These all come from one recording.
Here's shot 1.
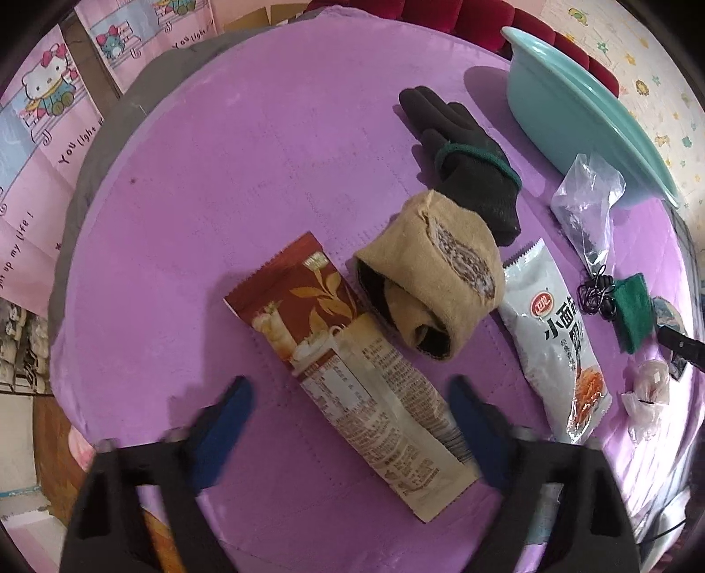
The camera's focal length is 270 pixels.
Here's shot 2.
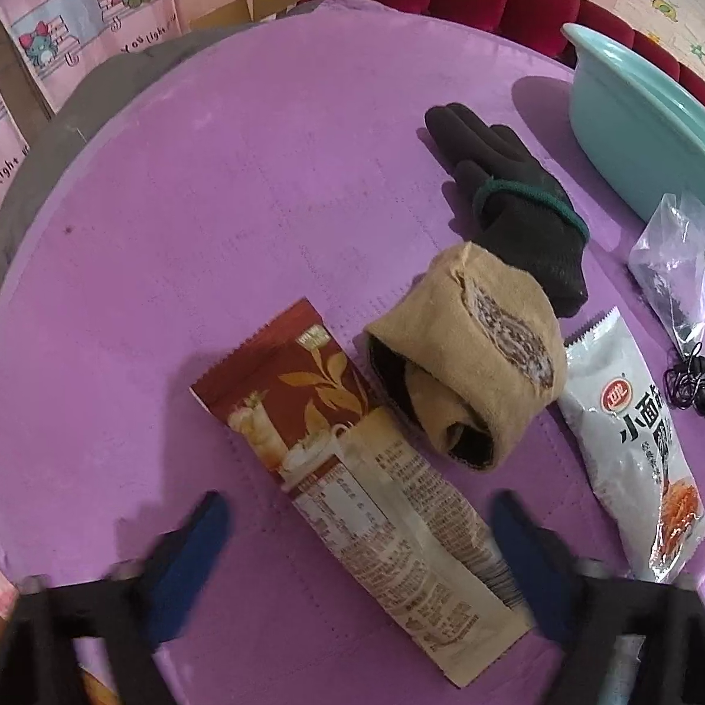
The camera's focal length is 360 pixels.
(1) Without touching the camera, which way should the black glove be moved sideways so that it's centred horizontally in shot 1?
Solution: left
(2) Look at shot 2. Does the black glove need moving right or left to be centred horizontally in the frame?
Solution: left
